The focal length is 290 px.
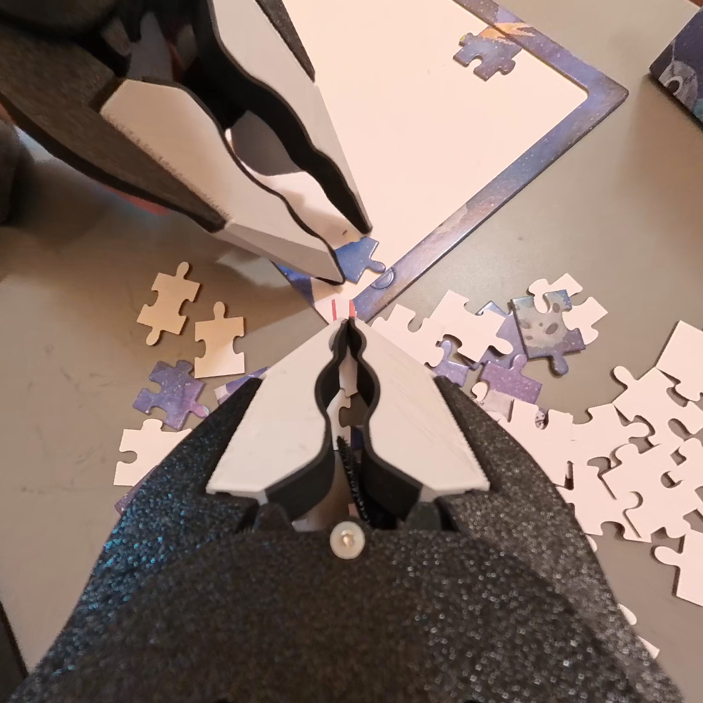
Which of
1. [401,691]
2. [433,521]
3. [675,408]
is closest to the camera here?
[401,691]

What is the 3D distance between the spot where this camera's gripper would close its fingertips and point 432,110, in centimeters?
14.2

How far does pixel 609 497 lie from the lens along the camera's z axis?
0.128m

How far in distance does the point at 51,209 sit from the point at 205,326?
13.7 centimetres

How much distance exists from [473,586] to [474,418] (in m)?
0.042

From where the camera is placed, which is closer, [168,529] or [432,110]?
[168,529]

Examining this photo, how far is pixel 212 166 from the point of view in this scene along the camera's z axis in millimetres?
101

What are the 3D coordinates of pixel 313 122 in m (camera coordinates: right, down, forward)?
(-0.016, -0.095, 0.123)

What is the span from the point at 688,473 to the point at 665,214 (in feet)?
0.420

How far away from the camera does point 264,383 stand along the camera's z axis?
0.093 meters

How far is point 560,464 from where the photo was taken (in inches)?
5.20

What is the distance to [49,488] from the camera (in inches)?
6.02

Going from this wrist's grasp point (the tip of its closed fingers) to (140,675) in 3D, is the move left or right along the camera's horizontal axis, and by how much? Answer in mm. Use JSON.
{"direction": "left", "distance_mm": 26}

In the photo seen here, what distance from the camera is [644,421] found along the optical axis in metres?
0.136

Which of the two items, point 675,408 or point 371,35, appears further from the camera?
point 371,35

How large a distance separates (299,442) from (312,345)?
4.6 centimetres

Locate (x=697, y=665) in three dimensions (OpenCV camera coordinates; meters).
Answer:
(0.136, 0.123, 0.116)

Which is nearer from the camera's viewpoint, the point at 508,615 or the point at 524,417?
the point at 508,615

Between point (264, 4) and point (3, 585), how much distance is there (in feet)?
0.918

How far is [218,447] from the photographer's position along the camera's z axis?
2.86 inches

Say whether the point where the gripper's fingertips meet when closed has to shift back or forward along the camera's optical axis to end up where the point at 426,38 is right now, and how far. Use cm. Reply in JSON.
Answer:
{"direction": "forward", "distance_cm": 3.6}

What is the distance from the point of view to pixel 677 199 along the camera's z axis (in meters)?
0.154

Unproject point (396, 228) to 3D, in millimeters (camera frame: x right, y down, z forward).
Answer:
(25, -69, 165)

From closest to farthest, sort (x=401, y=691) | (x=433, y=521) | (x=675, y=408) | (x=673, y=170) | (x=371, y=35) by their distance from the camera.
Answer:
(x=401, y=691) < (x=433, y=521) < (x=675, y=408) < (x=673, y=170) < (x=371, y=35)

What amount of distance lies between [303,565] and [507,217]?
18.2 cm

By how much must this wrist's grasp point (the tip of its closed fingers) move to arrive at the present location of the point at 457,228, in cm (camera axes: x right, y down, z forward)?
(5.9, -5.2, 0.9)

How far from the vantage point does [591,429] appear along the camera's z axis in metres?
0.136
